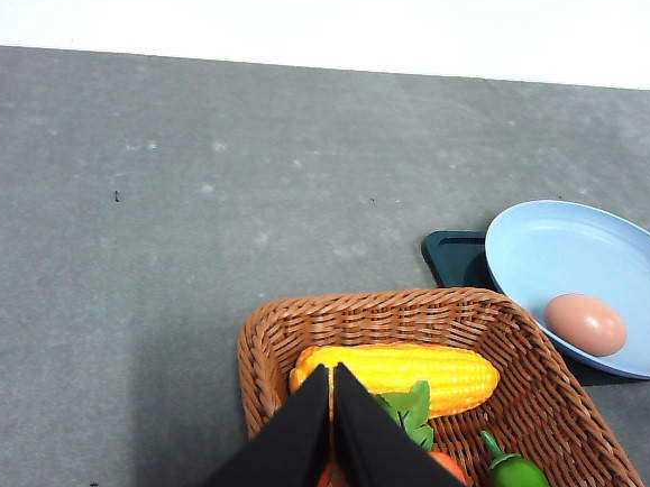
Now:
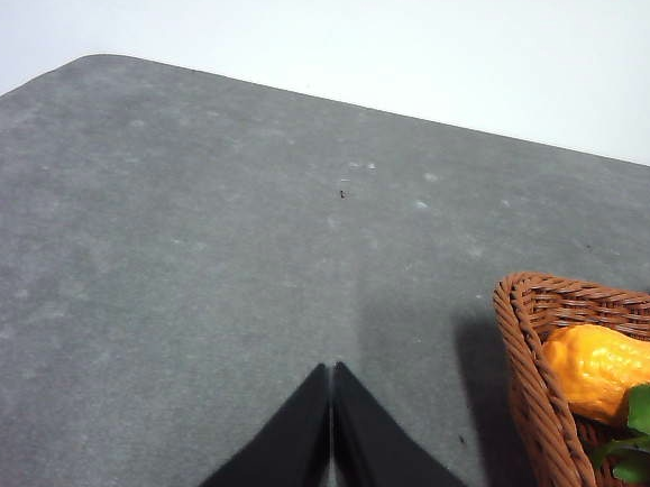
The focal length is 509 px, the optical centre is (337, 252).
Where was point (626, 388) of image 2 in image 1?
hidden
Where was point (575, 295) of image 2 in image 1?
[321, 313]
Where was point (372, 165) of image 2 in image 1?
[153, 144]
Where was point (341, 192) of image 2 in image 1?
[116, 194]
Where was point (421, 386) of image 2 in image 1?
[197, 424]
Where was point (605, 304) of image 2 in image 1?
[348, 313]
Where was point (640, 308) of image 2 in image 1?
[379, 308]
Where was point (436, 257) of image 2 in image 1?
[220, 257]
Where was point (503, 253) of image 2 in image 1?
[289, 232]
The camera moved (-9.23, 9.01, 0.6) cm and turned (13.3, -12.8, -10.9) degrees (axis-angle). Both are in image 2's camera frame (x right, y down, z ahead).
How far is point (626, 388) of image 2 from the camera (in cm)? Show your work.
Same point in image 1: hidden, so can't triangulate
Depth ≈ 25.0 cm
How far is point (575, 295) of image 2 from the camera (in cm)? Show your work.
Same point in image 1: (321, 313)
Lens distortion: small
Corrected for the turn = (321, 313) rotated by (-13.3, 12.8, 10.9) degrees = (414, 447)
Parallax in x = 414 − 575 = -161 px
Pixels from centre = 414 − 337 = 77 px
Depth = (focal length × move right − pixels from centre × move ahead) / parallax = (509 × (-9.23) − 77 × 0.6) / (-161) = (-4698.07 − 46.2) / (-161) = -4744.27 / (-161) = 29.5 cm
